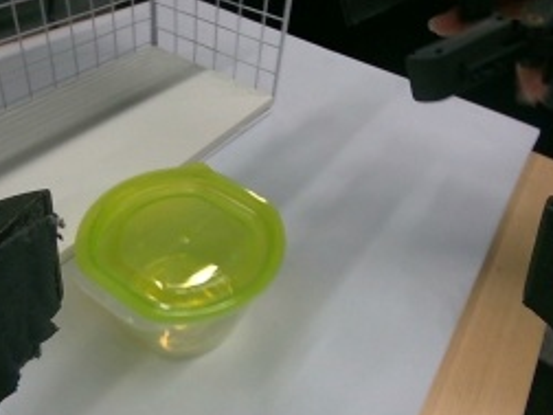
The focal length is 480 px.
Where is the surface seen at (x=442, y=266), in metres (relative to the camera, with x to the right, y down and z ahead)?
(0.117, 0.042, 0.349)

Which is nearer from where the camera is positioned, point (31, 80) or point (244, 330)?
point (244, 330)

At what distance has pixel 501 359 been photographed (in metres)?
0.323

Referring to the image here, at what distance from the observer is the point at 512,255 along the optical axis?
1.292 feet

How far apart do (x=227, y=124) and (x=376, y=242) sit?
16.3 cm

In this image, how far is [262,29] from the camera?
56.3 centimetres

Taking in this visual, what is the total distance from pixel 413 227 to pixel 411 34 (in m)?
0.347

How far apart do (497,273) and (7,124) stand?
1.311 ft

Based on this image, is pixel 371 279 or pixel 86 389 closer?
pixel 86 389

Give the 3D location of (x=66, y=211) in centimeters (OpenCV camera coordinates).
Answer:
(-14.0, 0.3, 31.0)

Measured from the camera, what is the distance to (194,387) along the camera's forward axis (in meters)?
0.252

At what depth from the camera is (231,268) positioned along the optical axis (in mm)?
245

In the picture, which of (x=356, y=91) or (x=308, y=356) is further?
(x=356, y=91)

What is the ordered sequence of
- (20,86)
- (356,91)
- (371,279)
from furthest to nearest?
(356,91) > (20,86) > (371,279)

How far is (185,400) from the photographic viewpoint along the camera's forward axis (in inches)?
9.69

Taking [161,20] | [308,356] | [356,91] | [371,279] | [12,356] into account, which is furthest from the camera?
[161,20]

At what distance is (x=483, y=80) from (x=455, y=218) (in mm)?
210

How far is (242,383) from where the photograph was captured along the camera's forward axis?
259 mm

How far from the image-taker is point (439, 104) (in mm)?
528

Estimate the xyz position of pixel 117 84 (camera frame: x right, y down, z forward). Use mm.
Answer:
(-148, -114, 431)

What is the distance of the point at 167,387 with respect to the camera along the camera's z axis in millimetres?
249

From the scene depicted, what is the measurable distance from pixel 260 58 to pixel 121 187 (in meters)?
0.331

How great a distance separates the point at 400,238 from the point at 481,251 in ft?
0.203
